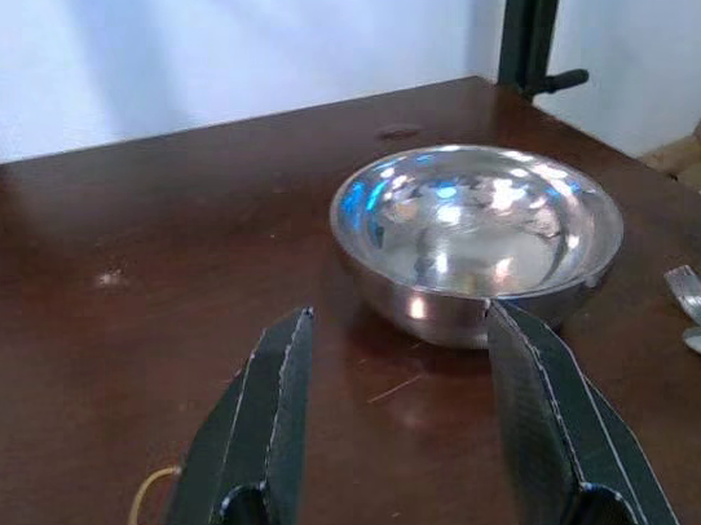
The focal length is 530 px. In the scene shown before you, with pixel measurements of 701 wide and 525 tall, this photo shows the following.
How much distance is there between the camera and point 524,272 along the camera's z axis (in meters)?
0.319

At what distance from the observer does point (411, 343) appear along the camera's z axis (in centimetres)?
30.4

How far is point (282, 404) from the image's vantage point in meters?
0.079

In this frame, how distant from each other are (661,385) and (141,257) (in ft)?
1.147

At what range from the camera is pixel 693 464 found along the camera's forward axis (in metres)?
0.235

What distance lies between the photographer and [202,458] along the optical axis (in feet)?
0.234

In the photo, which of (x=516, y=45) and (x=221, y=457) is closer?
(x=221, y=457)

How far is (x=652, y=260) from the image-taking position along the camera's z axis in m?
0.350

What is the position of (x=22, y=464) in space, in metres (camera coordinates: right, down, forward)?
(-0.161, 0.099, 0.260)

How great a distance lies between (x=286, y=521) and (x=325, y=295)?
26.9 centimetres

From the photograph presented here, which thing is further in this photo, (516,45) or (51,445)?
(516,45)

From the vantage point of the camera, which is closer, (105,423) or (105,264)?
(105,423)

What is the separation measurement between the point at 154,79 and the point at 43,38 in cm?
15.6

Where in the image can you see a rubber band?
(146, 515)

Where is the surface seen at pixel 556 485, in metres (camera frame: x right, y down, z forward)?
(0.028, 0.030, 0.071)

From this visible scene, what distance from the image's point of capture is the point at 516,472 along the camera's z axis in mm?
85

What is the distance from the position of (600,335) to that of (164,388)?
0.249 m

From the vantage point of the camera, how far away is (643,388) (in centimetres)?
26.9
